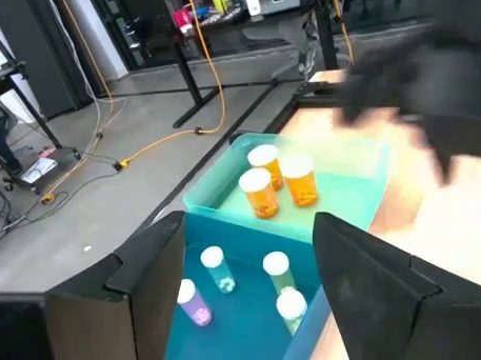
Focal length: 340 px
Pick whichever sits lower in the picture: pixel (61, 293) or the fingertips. pixel (61, 293)
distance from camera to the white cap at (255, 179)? 19.5 inches
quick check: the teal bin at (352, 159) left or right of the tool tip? right
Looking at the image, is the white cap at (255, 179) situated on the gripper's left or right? right
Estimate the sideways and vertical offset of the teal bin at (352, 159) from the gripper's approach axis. right: 7.4 inches, then down: 3.8 inches
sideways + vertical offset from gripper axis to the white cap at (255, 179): right: 1.7 inches, then down: 4.8 inches
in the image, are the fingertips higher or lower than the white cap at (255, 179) lower
